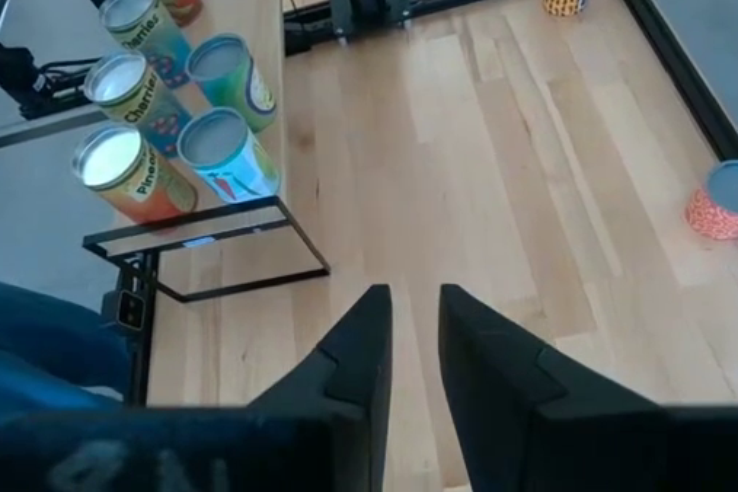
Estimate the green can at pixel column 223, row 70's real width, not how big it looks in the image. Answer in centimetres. around 5.6 centimetres
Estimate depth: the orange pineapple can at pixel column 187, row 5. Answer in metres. around 0.616 metres
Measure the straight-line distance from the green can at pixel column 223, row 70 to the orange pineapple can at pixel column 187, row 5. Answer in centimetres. around 23.7 centimetres
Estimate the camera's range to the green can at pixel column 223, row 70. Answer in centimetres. around 45.3 centimetres
